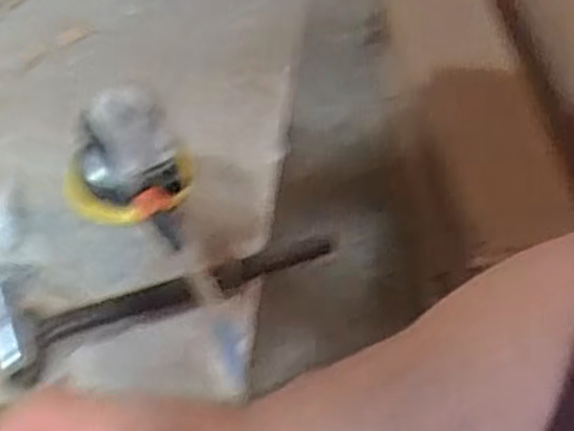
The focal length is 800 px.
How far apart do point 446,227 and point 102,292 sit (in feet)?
3.638

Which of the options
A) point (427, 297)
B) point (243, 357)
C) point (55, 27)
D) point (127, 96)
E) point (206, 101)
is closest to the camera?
point (243, 357)

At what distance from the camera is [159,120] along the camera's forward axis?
0.742 metres

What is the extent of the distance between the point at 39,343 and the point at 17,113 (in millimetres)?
340

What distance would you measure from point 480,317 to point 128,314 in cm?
36.4

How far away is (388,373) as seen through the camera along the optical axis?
337 mm

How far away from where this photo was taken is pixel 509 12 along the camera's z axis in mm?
2574

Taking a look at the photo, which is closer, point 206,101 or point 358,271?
point 206,101

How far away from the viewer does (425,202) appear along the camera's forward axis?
1.672m

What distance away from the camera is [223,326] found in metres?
0.657

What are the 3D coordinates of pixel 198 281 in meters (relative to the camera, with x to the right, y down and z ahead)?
(-0.076, 0.056, 0.676)

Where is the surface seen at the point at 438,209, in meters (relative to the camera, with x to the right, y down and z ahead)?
(0.317, -0.012, 1.669)

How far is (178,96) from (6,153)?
18.8 cm

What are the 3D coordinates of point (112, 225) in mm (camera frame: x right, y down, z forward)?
(-164, 9, 746)

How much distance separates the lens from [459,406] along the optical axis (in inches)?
13.89

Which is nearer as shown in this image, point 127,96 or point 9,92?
point 127,96

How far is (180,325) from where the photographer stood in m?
0.659

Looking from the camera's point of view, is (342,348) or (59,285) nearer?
(59,285)

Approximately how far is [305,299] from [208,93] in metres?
0.710

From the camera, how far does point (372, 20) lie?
2210mm

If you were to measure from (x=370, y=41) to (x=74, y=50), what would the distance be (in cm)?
150.0

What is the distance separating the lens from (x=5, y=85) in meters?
0.924

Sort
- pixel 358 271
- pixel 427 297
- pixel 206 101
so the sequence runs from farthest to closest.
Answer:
pixel 427 297 > pixel 358 271 > pixel 206 101
